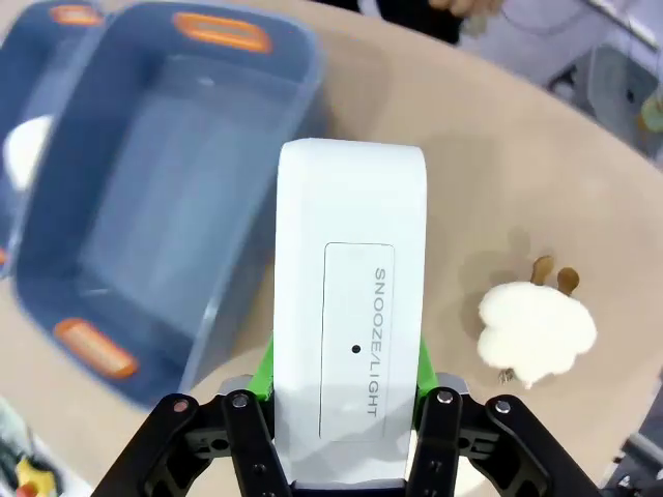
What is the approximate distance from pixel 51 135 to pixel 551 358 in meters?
0.423

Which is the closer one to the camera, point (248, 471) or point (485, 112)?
point (248, 471)

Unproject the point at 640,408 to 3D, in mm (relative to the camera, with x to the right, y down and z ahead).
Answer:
(302, 149, 254)

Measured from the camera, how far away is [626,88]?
0.667m

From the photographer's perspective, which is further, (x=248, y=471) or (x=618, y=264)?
(x=618, y=264)

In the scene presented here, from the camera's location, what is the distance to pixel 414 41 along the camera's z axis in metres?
0.284

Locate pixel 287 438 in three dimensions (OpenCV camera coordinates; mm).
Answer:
(-14, 57, 108)

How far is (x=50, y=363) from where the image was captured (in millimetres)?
338

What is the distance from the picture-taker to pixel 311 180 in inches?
4.26

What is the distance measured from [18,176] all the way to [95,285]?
0.155m

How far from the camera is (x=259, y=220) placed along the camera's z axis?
0.217 metres

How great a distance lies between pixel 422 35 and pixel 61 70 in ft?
1.346

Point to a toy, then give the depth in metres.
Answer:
(537, 328), 0.237 metres

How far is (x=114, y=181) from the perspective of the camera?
31.2 centimetres

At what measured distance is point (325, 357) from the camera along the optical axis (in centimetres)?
10.9

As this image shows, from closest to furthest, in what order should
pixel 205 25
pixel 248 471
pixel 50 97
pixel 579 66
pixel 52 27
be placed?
1. pixel 248 471
2. pixel 205 25
3. pixel 52 27
4. pixel 50 97
5. pixel 579 66

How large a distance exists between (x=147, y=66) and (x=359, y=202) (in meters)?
0.301

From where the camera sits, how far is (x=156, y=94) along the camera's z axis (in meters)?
0.306
